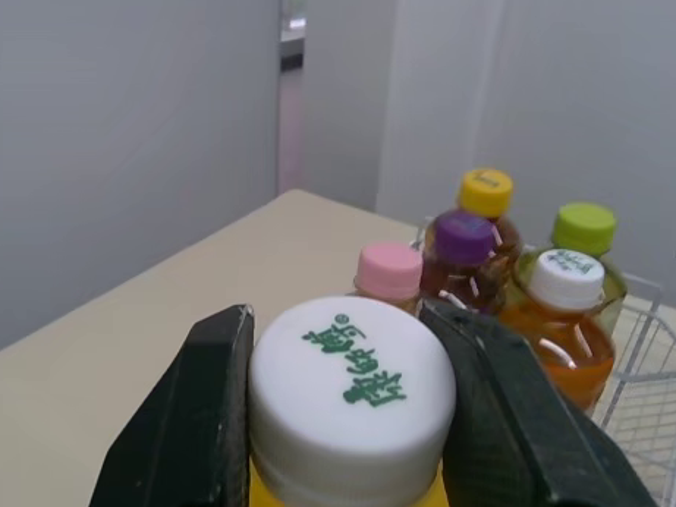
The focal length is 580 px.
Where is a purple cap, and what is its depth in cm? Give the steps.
Location: (465, 241)
Opposite edges: (434, 238), (493, 238)
Size in the image = 493 - 434 = 59 px
Actual size ≈ 3.2 cm
Distance = focal length · actual size / size in the image = 580 · 3.2 / 59 = 31.5 cm
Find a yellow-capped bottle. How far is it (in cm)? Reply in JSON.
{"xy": [351, 380], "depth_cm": 8.0}
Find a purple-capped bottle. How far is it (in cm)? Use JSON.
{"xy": [458, 277], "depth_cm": 33.3}
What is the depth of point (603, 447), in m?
0.061
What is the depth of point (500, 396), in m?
0.067
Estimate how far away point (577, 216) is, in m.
0.314
